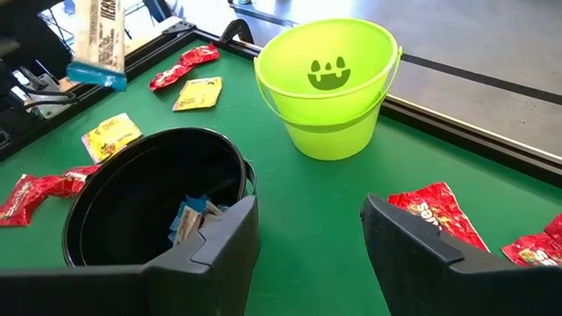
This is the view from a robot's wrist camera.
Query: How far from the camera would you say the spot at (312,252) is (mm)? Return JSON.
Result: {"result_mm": 289}
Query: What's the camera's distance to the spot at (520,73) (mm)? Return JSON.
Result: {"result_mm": 1570}
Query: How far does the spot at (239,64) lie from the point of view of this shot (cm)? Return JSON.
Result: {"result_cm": 53.9}
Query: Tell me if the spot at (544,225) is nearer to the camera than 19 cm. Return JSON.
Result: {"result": false}
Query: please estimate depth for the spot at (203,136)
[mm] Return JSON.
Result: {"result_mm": 263}
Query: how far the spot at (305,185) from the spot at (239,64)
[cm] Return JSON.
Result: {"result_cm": 30.9}
